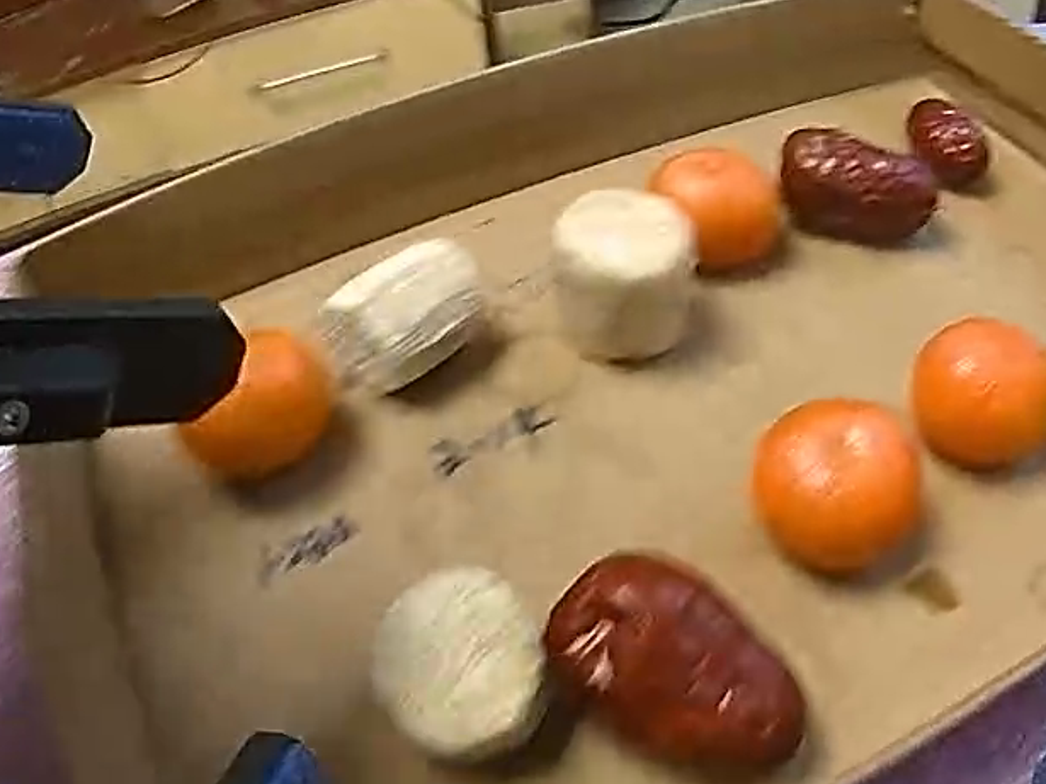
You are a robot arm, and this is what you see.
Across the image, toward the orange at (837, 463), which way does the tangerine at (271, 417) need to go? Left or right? right
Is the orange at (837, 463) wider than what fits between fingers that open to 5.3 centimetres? nope
